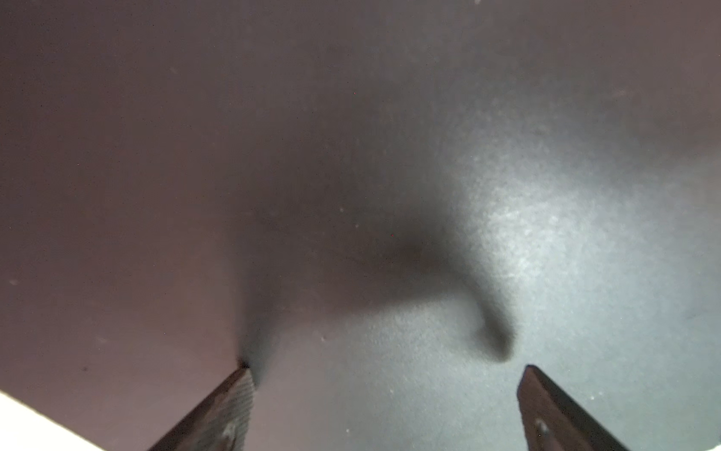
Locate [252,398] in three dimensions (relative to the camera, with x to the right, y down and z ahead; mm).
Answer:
(-36, 54, 99)

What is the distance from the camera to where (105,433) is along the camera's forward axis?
110mm

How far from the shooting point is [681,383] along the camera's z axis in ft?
0.368

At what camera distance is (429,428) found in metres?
0.118

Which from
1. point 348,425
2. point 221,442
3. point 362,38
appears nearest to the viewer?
point 362,38

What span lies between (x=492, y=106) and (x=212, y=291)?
86 millimetres

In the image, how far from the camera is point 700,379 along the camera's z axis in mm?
112

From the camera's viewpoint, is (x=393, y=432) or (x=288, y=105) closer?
(x=288, y=105)

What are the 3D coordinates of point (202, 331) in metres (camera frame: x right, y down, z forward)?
(-0.048, 0.030, 0.091)

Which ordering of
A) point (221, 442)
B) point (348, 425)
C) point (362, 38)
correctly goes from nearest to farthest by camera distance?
point (362, 38) < point (221, 442) < point (348, 425)

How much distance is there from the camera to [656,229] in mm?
79

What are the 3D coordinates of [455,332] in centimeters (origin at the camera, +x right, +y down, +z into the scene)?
(3.2, 3.3, 9.4)

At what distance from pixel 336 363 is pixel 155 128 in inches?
3.16

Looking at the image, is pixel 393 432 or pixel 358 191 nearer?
pixel 358 191

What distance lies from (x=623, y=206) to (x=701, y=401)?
0.392ft

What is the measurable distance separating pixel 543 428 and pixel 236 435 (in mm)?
89

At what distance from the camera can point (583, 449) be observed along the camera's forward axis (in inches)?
2.46

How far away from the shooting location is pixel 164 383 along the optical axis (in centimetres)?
10.0

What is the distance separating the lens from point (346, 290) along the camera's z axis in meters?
0.085

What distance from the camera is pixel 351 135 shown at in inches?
2.61

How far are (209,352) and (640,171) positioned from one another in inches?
5.29

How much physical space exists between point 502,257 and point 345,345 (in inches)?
2.22

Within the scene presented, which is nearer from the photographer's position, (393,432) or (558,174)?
(558,174)
